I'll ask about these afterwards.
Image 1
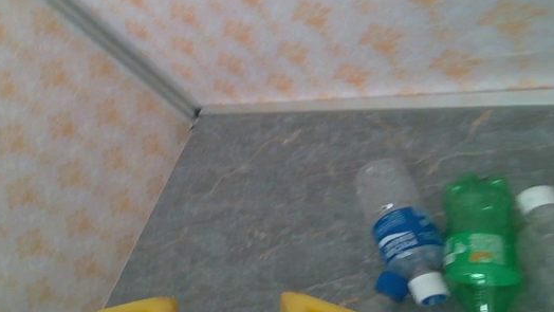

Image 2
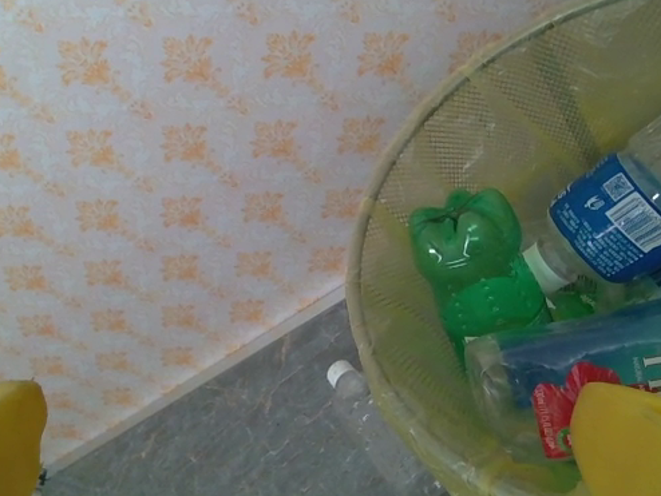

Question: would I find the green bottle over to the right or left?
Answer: right

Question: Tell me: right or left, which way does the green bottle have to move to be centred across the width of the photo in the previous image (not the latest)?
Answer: left

